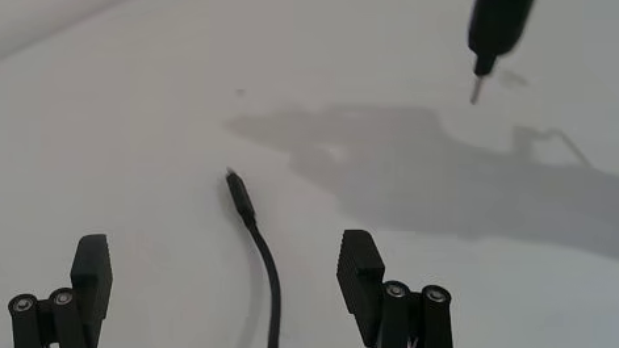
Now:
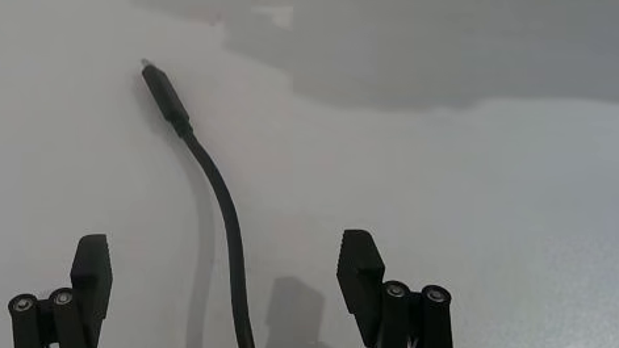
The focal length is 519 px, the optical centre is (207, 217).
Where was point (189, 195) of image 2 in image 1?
[247, 274]
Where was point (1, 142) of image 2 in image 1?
[111, 215]
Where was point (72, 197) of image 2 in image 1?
[157, 263]
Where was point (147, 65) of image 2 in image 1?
[231, 172]
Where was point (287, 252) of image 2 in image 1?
[315, 329]
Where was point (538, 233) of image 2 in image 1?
[521, 346]
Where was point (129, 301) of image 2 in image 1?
[187, 347]
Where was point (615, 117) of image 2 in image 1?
[597, 266]
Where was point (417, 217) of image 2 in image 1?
hidden
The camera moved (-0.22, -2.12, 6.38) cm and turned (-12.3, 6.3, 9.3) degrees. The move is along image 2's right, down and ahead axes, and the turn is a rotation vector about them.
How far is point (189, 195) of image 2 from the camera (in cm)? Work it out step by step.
Same point in image 1: (247, 274)
Lens distortion: small
With the camera's turn undone = (247, 274) rotated by (12.3, -6.3, -9.3) degrees = (189, 160)
Disparity in y = 160 − 195 = -35 px
Pixels from centre = 160 − 217 = -57 px
Depth = (focal length × move down − pixels from centre × move ahead) ÷ disparity = (519 × (-2.12) − (-57) × 6.38) ÷ (-35) = (-1100.28 − (-363.66)) ÷ (-35) = -736.62 ÷ (-35) = 21.0 cm
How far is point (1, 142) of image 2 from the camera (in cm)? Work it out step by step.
Same point in image 1: (111, 215)
Lens distortion: small
With the camera's turn undone = (111, 215) rotated by (12.3, -6.3, -9.3) degrees = (39, 122)
Disparity in x = 39 − 1 = 38 px
Pixels from centre = 39 − 207 = -168 px
Depth = (focal length × move right − pixels from centre × move ahead) ÷ disparity = (519 × (-0.22) − (-168) × 6.38) ÷ 38 = (-114.18 − (-1071.84)) ÷ 38 = 957.66 ÷ 38 = 25.2 cm
